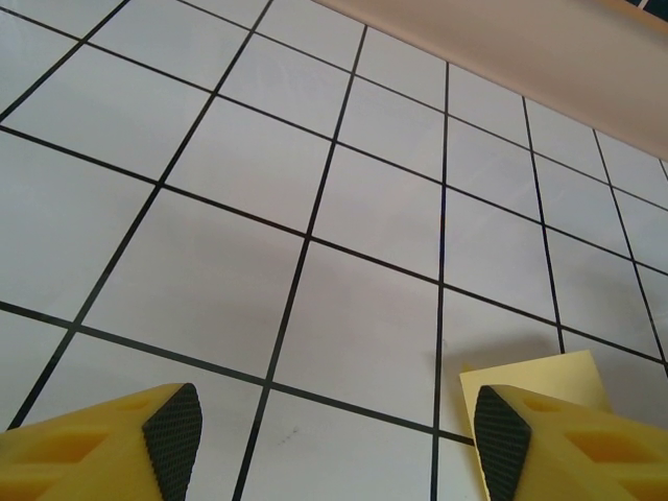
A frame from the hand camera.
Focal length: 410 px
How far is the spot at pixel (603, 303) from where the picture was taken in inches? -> 13.2
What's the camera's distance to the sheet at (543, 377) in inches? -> 9.5
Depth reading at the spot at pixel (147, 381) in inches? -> 7.8
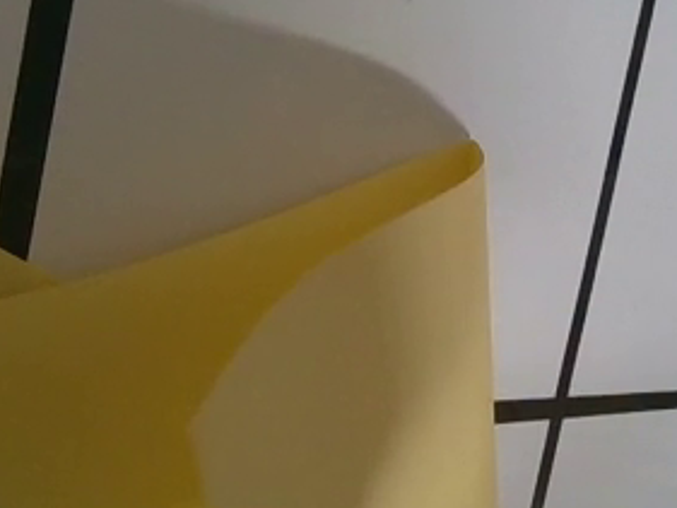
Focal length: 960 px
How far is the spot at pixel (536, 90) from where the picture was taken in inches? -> 5.7
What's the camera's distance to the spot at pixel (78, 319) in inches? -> 4.0
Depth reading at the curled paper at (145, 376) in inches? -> 4.2
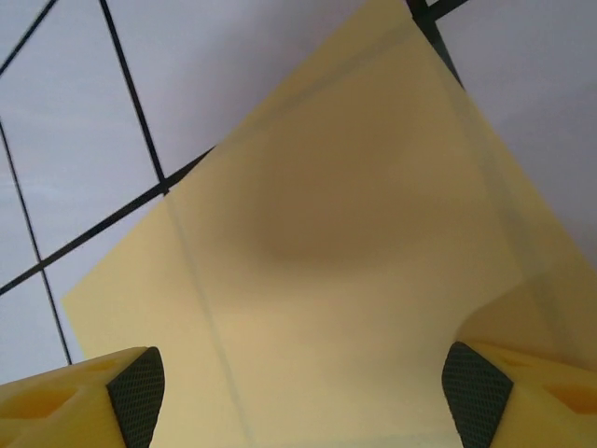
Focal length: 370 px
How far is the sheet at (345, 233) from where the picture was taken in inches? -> 4.0
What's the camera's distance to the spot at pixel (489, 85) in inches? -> 3.2
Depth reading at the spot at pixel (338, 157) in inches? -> 4.0
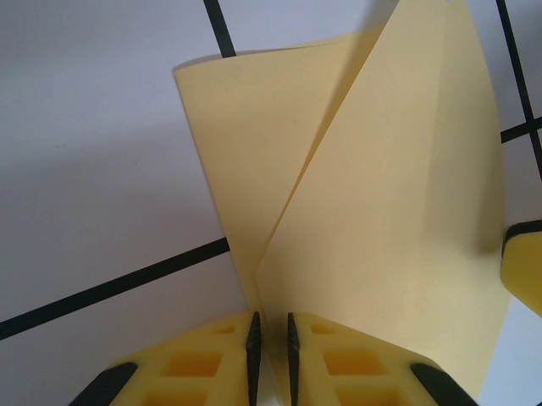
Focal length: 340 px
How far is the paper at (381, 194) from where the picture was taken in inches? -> 4.1
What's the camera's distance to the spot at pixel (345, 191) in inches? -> 4.0
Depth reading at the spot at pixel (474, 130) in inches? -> 4.5
